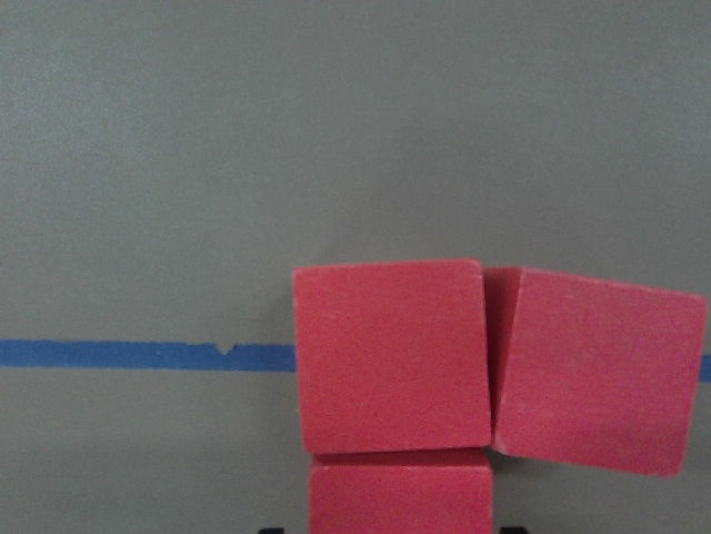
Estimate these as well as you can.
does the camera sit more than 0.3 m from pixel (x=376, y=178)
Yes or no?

No.

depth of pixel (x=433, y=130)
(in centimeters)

18.6 cm.

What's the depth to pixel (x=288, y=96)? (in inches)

7.3 in.

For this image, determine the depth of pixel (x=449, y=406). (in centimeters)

14.0 cm.

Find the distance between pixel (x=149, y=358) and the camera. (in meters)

0.188 m.

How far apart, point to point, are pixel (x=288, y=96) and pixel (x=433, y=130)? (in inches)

2.1 in.

